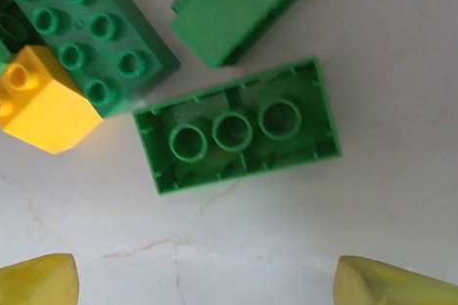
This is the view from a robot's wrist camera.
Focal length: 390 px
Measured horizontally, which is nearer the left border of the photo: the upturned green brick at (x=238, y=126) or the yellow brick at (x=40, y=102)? The yellow brick.
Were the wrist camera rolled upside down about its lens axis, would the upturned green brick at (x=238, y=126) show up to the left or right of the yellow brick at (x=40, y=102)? Left.
